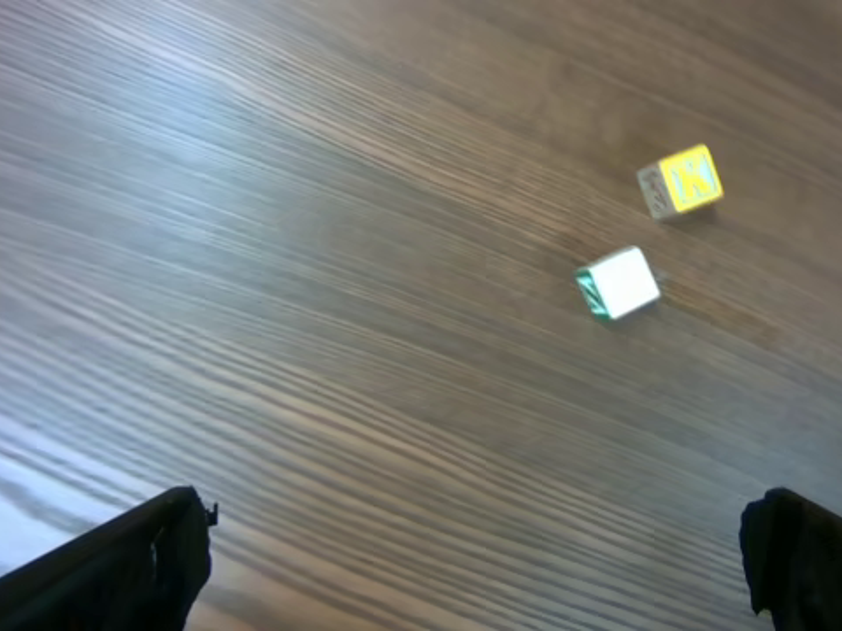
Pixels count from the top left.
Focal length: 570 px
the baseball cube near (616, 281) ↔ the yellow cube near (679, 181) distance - 0.065 m
